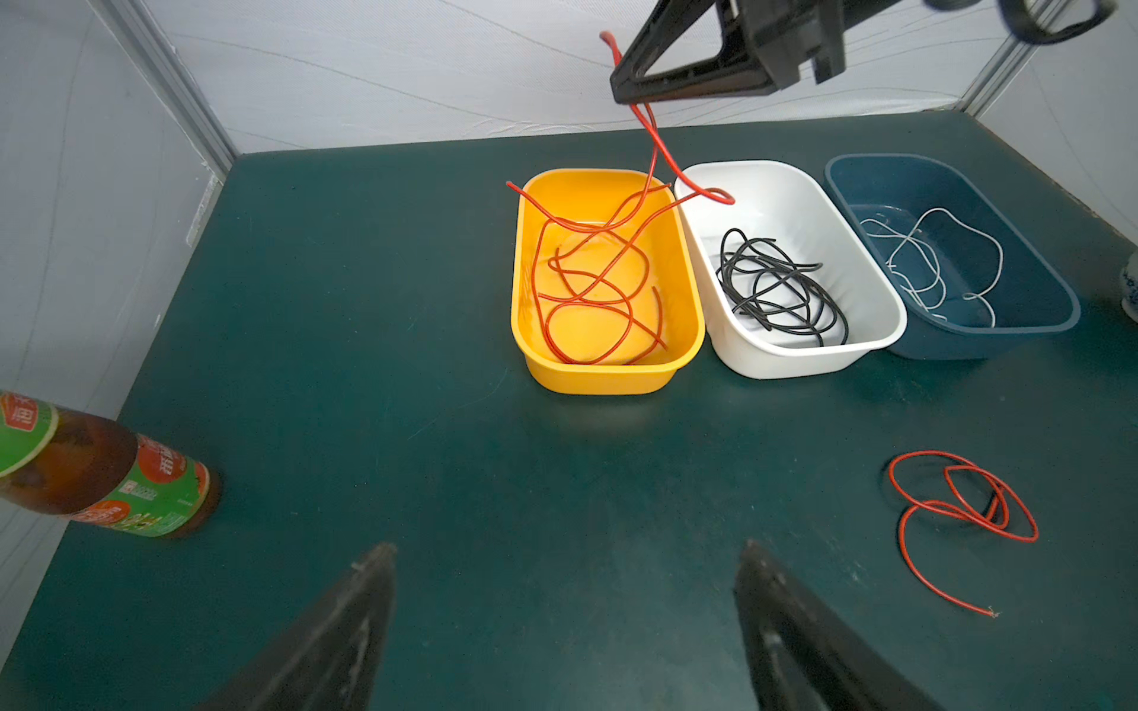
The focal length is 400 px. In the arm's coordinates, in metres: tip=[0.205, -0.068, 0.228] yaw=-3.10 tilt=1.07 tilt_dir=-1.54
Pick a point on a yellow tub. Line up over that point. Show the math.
Yellow tub: at (578, 194)
Where the gripper would land: (551, 615)
Gap right in the picture ≈ 0.032 m
Gap up in the picture ≈ 0.380 m
Picture right, in the arm's axes = (cos(yaw), sin(yaw)) = (cos(-3.10), sin(-3.10)) = (-0.999, -0.042)
Picture up, in the arm's axes = (-sin(yaw), cos(yaw)) = (0.042, -0.999)
Move = gap right · picture right + gap up · picture up = 0.032 · (-0.999, -0.042) + 0.380 · (0.042, -0.999) = (-0.016, -0.381) m
Goal = tip + move = (0.205, -0.068) + (-0.016, -0.381) = (0.189, -0.449) m
Distance to move = √((-0.016)² + (-0.381)²) = 0.381 m
Already lined up (within 0.02 m)? 0.381 ≥ 0.02, so no
